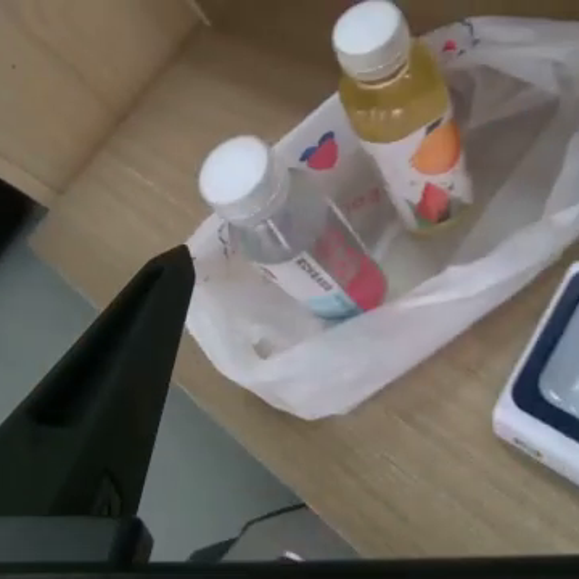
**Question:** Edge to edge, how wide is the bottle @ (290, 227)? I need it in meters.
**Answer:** Around 0.050 m, I'd say.

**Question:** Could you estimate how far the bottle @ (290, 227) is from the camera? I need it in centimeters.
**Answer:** Somewhere near 25.8 cm.

